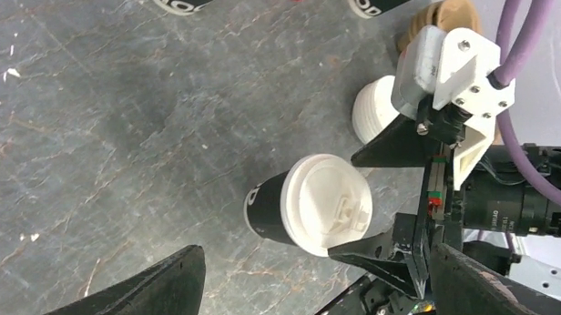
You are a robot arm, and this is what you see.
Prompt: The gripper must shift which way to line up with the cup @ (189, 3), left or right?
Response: Left

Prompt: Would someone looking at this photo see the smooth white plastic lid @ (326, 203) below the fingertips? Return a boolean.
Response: False

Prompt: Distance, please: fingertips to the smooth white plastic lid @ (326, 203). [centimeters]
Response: ~18.1 centimeters

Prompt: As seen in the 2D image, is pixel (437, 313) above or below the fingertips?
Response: Below

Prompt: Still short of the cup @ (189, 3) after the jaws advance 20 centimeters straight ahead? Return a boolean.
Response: True

